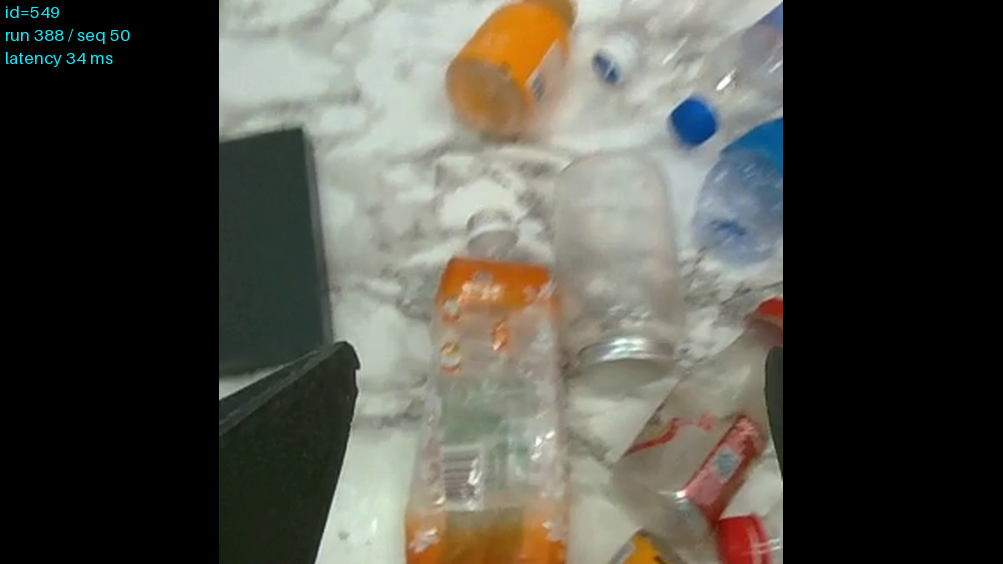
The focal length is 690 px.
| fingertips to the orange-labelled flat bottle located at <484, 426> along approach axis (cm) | 8.9 |
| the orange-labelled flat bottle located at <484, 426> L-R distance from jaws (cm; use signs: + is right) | -4.9 |
